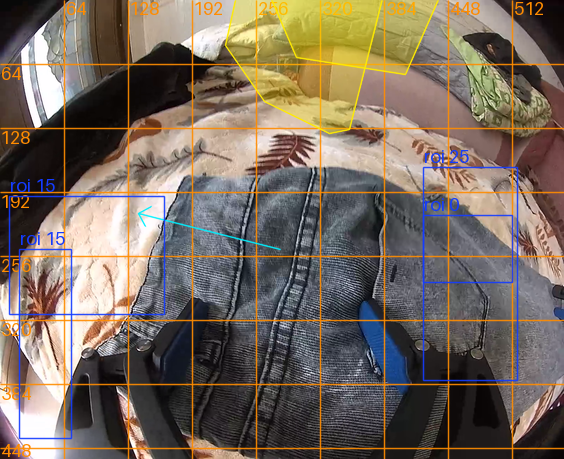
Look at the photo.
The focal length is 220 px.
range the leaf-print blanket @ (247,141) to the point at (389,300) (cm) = 24.7
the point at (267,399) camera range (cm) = 7.4
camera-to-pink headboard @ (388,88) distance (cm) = 42.4
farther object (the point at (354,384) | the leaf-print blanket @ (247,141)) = leaf-print blanket @ (247,141)
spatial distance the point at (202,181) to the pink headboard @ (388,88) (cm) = 58.0
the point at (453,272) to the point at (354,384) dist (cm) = 12.7
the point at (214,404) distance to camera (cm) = 7.1
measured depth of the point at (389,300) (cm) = 9.9
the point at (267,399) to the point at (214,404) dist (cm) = 2.3
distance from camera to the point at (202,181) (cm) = 15.0
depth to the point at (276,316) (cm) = 9.6
